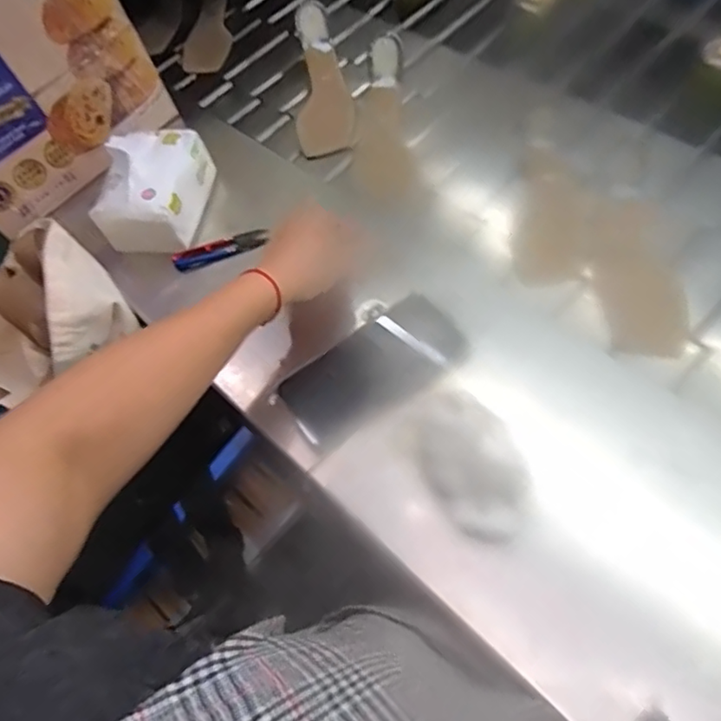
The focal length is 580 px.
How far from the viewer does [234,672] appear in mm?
228

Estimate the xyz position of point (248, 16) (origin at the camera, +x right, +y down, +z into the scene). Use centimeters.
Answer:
(-19.0, -58.1, 98.8)

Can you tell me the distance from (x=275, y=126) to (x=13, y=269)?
38.5cm

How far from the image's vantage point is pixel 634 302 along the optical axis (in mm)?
569

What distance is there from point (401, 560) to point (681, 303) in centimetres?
36.4

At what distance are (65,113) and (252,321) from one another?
401 mm

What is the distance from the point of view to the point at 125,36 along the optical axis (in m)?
0.68

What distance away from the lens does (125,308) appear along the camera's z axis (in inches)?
23.15

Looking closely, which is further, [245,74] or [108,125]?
[245,74]

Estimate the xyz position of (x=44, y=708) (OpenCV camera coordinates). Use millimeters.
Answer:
(-103, 114, 191)

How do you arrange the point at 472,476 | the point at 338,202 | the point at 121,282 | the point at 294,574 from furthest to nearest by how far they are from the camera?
the point at 121,282 > the point at 338,202 > the point at 294,574 > the point at 472,476

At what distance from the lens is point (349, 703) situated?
0.23m

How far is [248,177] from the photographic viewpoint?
73.4 cm

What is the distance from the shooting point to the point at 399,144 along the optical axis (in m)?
0.74

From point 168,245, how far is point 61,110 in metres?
0.20

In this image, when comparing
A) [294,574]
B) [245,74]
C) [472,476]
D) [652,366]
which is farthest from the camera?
[245,74]

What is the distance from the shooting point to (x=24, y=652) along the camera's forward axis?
206mm

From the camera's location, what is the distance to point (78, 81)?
65.8 centimetres

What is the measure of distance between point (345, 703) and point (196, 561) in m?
0.43

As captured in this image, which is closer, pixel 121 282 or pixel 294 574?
pixel 294 574

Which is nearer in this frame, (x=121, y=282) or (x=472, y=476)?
(x=472, y=476)

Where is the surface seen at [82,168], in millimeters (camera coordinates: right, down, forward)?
(-343, -237, 721)

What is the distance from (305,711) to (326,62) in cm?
82.1
